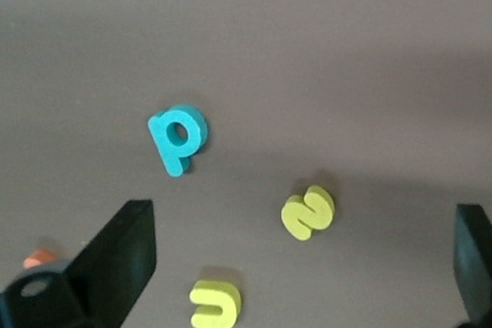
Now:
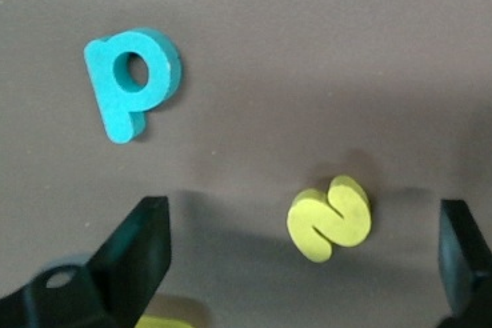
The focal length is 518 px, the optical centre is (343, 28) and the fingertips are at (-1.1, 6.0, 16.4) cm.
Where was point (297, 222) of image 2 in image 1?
[287, 217]
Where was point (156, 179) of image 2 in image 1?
[200, 196]
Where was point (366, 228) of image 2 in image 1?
[329, 218]
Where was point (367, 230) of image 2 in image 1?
[330, 219]
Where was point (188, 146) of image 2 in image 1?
[218, 173]
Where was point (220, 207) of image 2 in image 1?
[242, 209]
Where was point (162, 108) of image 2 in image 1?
[199, 153]
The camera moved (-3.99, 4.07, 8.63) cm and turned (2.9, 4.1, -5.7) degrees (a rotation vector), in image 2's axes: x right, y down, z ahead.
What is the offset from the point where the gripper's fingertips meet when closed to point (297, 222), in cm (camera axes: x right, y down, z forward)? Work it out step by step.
Match in image 1: (287, 217)
Lens distortion: small
With the camera's turn undone = (287, 217) rotated by (-2.9, -4.1, 5.7) degrees = (227, 241)
Parallax in x = 227 - 297 = -70 px
Pixels from centre = 227 - 343 = -116 px
Depth = (focal length * move right - pixels from centre * move ahead) / parallax = (518 * (-3.99) - (-116) * 8.63) / (-70) = (-2066.82 - (-1001.08)) / (-70) = -1065.74 / (-70) = 15.2 cm
Right of the camera = (x - centre x) * depth / focal length = (297 - 343) * 15.2 / 518 = -1.3 cm
Down from the camera = (y - centre y) * depth / focal length = (222 - 28) * 15.2 / 518 = 5.7 cm
From the fingertips = (right, down, depth) - fingertips = (-1.3, 5.7, 15.2) - (-1.1, 6.0, 16.4) = (-0.2, -0.3, -1.2) cm
Would closing now pinch that exact spot? yes
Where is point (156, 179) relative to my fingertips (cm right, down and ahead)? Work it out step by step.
Match in image 1: (200, 196)
Lens distortion: small
With the camera's turn undone = (200, 196) rotated by (-2.9, -4.1, 5.7) degrees = (138, 212)
Parallax in y = 212 - 179 = 33 px
Pixels from centre = 212 - 28 = 184 px
Depth = (focal length * move down - pixels from centre * move ahead) / parallax = (518 * 4.07 - 184 * 8.63) / 33 = (2108.26 - 1587.92) / 33 = 520.34 / 33 = 15.8 cm
Right of the camera = (x - centre x) * depth / focal length = (156 - 343) * 15.8 / 518 = -5.7 cm
Down from the camera = (y - centre y) * depth / focal length = (179 - 28) * 15.8 / 518 = 4.6 cm
From the fingertips = (right, down, depth) - fingertips = (-5.7, 4.6, 15.8) - (-1.1, 6.0, 16.4) = (-4.6, -1.4, -0.6) cm
Would closing now pinch that exact spot? maybe
